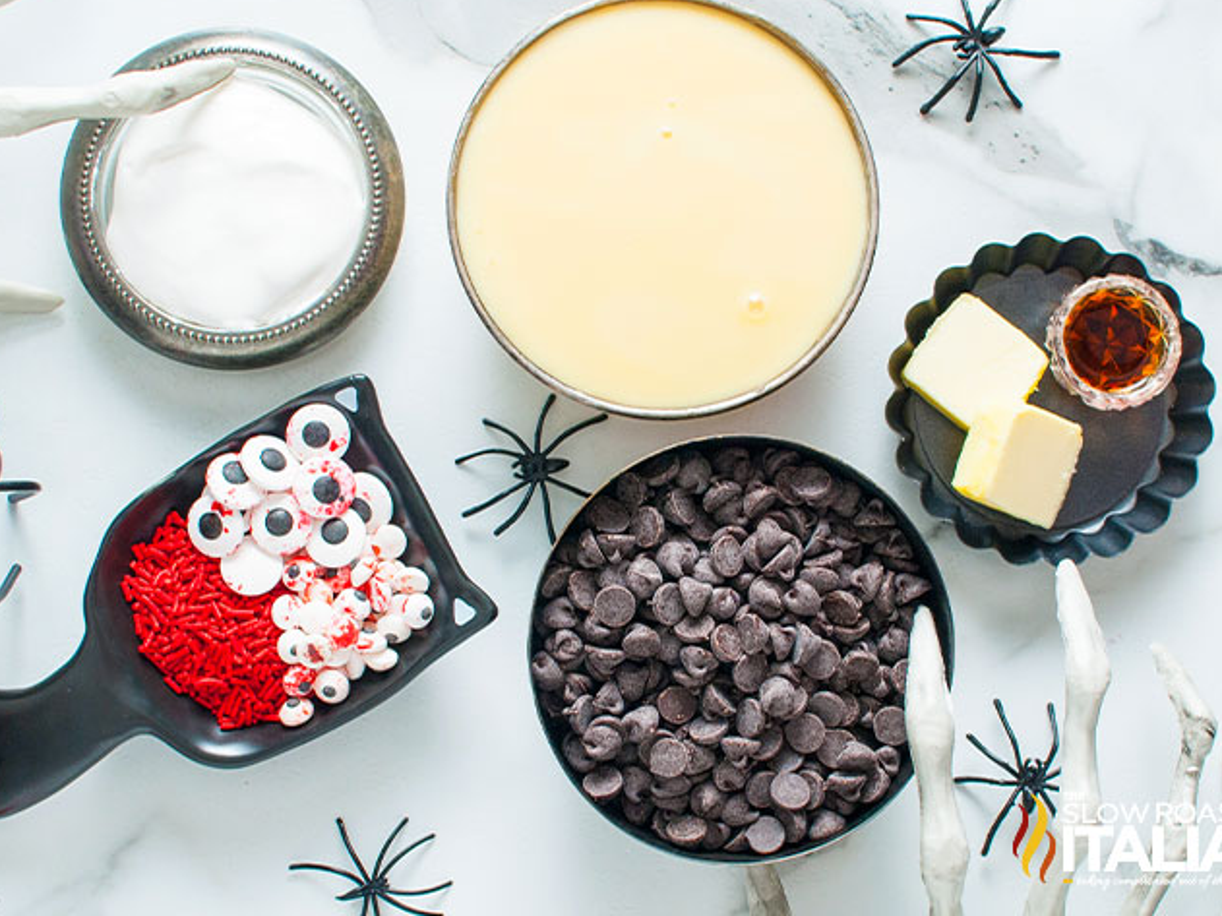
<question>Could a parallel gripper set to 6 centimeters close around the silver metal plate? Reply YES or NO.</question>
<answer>NO</answer>
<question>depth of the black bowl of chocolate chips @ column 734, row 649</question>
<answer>52.3 centimeters</answer>
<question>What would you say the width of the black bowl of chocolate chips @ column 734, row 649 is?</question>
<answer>11.5 centimeters</answer>
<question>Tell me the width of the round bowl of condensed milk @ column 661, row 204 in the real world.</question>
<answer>11.5 centimeters</answer>
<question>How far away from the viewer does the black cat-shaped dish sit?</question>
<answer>54.2 centimeters</answer>
